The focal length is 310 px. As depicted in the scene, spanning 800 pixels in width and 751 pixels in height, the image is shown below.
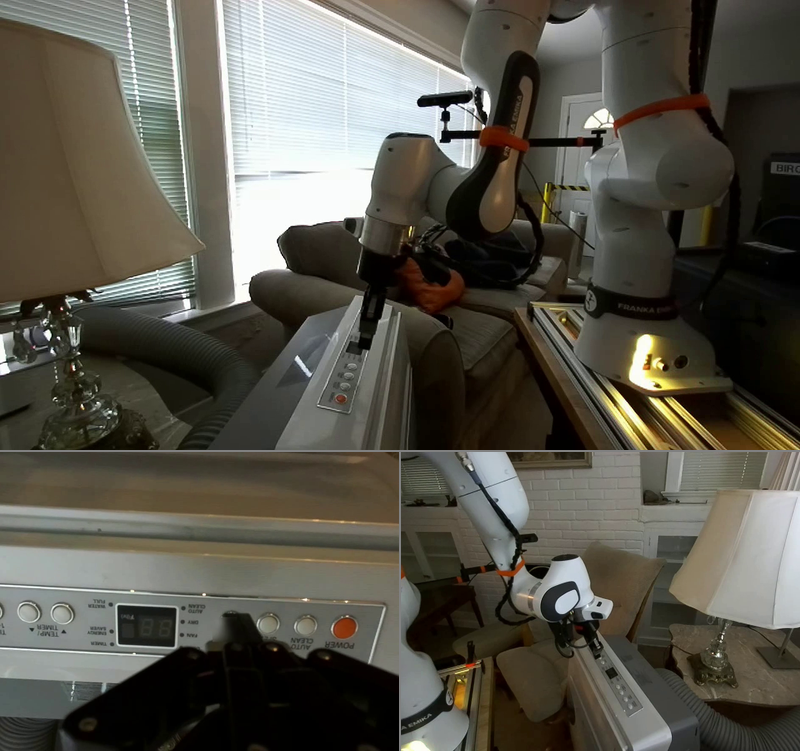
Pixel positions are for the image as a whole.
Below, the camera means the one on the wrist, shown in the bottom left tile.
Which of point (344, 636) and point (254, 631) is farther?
point (344, 636)

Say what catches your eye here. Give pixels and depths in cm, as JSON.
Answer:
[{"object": "orange power button", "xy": [344, 628], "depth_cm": 22.0}, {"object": "dark display", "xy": [146, 625], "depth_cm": 21.2}, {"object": "speed button", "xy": [269, 623], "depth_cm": 21.7}]

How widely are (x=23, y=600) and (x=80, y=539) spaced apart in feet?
0.186

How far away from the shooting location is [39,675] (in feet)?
0.726

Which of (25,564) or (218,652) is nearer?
(218,652)

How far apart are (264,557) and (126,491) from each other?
107mm

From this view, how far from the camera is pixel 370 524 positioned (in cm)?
20.8

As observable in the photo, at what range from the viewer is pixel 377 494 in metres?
0.244

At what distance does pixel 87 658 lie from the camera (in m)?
0.219

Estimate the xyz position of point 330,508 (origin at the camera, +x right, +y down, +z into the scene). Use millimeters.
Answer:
(89, -63, 219)

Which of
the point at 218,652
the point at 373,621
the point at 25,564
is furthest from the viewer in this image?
the point at 373,621

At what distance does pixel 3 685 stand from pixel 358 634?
0.965 feet

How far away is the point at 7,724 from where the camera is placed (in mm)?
608

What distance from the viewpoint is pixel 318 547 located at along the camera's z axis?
0.215 meters

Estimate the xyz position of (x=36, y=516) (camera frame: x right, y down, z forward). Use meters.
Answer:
(-0.104, -0.055, 0.193)

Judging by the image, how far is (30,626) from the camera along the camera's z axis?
20.8 cm

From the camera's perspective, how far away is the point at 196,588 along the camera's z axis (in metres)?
0.205

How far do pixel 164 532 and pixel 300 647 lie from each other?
0.405 ft
